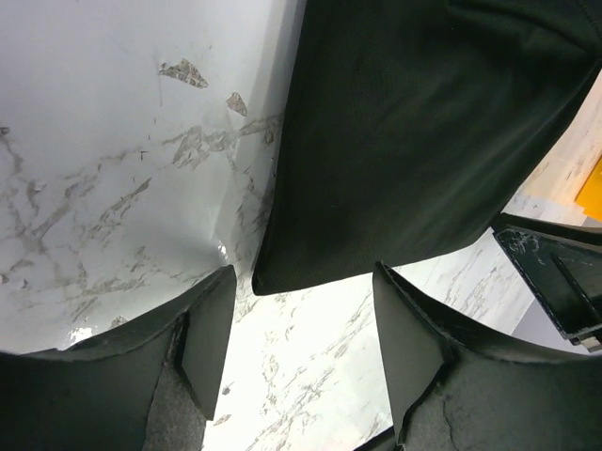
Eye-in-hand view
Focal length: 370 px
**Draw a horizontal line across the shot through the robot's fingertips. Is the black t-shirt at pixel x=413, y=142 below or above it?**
above

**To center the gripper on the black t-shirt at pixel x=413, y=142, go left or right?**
right

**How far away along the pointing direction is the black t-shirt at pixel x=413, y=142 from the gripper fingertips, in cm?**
6.7 cm

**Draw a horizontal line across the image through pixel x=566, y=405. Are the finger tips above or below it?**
above

